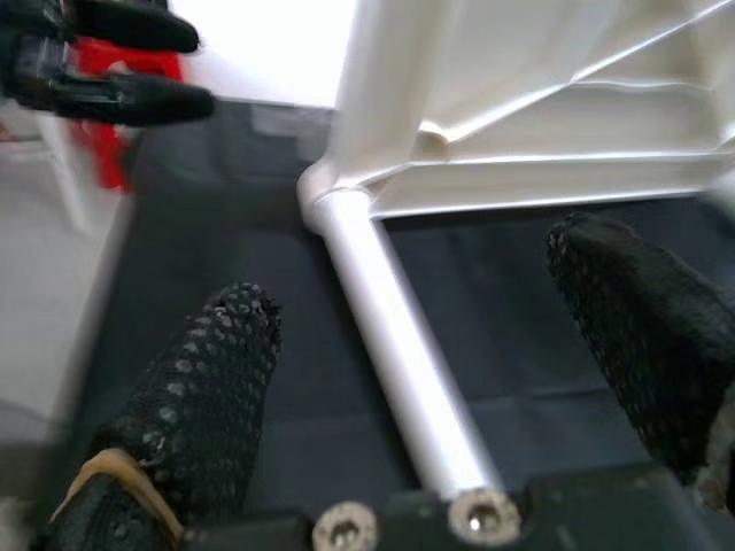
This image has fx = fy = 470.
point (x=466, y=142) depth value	13 inches.
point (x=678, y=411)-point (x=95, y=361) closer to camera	Point (x=678, y=411).
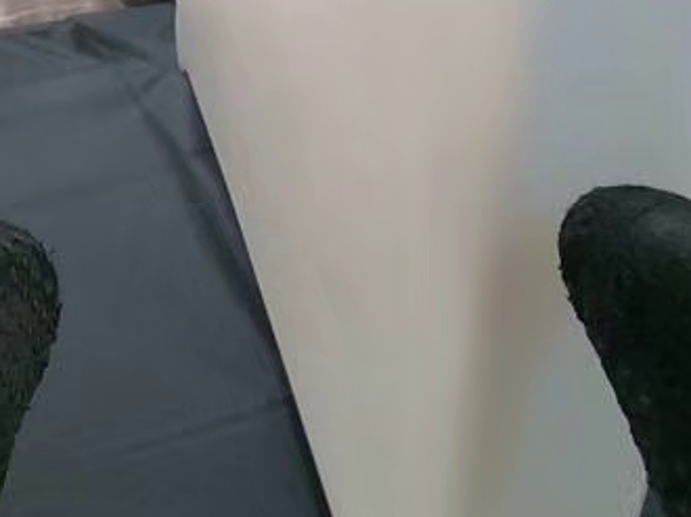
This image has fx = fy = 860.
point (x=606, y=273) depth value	4 inches.
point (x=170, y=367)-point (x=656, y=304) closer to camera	Point (x=656, y=304).
